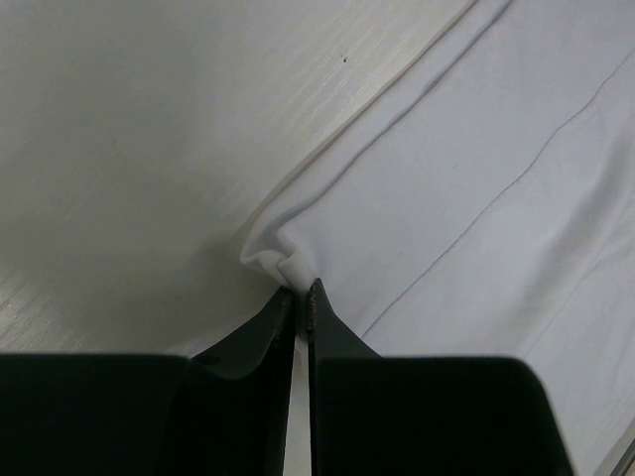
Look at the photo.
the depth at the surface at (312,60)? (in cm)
13cm from the camera.

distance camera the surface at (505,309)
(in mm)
Somewhere near 209mm.

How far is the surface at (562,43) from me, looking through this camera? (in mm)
It's 179mm away.

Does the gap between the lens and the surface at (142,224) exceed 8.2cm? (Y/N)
Y

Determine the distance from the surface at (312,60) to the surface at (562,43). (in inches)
5in or so.

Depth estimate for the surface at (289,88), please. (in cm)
Somewhere near 13cm.

